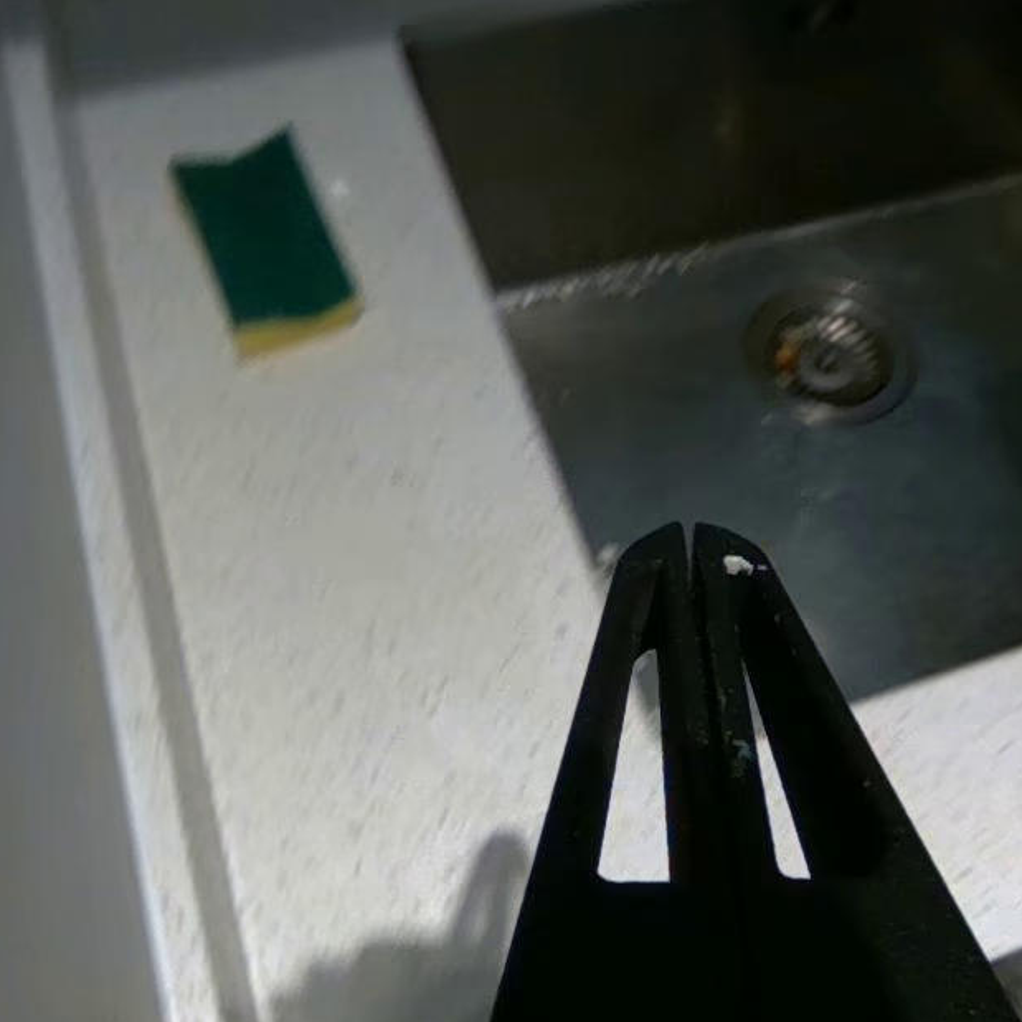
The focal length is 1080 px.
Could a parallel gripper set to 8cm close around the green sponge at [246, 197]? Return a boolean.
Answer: True
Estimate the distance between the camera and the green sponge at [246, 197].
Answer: The depth is 44.7cm.
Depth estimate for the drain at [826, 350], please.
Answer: Looks like 72.9cm.
